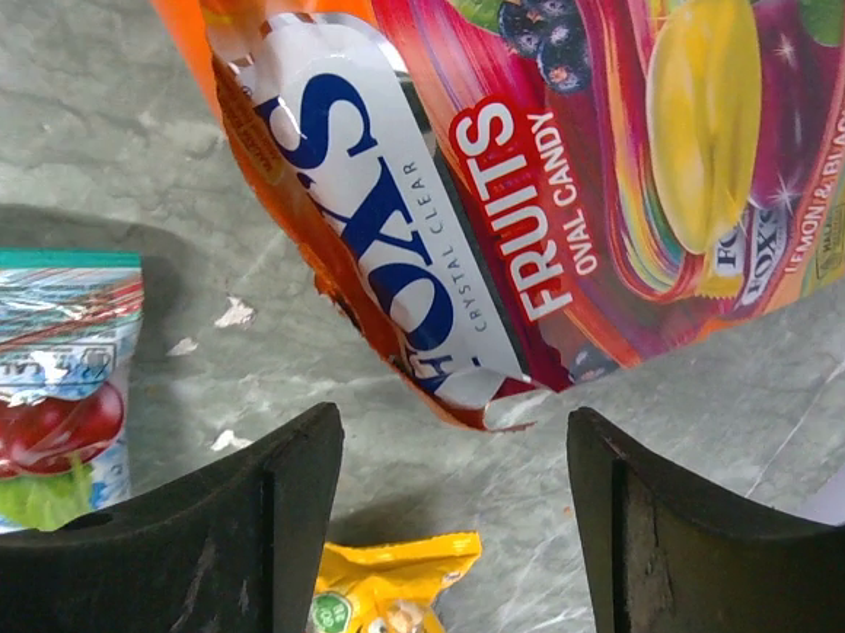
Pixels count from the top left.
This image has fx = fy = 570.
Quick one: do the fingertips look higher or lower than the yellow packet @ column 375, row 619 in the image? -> Higher
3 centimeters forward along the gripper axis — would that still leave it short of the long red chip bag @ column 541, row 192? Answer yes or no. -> No
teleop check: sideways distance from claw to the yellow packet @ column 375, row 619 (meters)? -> Left: 0.029 meters
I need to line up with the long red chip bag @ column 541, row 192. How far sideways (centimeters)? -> Right: 1.6 centimeters
